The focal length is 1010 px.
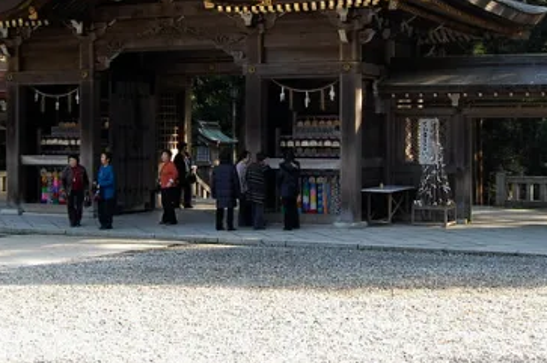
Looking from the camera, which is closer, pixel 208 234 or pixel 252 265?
pixel 252 265

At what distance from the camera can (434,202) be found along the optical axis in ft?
57.1

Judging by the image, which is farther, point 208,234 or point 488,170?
point 488,170

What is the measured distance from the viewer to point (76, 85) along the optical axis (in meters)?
18.5

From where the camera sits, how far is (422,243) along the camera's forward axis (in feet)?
47.3

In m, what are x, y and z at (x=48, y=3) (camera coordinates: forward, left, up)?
(17.31, 3.86, 3.06)

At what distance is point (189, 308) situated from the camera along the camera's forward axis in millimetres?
9554

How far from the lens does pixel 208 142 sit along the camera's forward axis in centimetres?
2828

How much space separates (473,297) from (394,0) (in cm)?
658

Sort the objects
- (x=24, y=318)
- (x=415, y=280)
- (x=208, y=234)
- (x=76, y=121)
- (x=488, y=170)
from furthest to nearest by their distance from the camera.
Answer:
(x=488, y=170)
(x=76, y=121)
(x=208, y=234)
(x=415, y=280)
(x=24, y=318)

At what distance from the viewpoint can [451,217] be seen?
17403 millimetres

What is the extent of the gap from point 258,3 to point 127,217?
5.42m

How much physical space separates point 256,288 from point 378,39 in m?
7.80

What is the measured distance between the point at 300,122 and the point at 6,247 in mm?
5806

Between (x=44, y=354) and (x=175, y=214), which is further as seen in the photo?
(x=175, y=214)

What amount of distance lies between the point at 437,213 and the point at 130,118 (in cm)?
630

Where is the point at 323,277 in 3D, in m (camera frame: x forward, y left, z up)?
(11.53, -0.57, -1.09)

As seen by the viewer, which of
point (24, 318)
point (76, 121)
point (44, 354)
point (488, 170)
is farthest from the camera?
point (488, 170)

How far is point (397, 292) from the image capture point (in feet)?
33.9

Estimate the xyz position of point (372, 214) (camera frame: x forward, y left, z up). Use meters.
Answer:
(17.49, -1.72, -0.57)

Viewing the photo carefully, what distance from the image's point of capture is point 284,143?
17488mm

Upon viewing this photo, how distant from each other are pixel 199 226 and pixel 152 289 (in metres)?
6.62

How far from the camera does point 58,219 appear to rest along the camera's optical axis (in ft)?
60.5
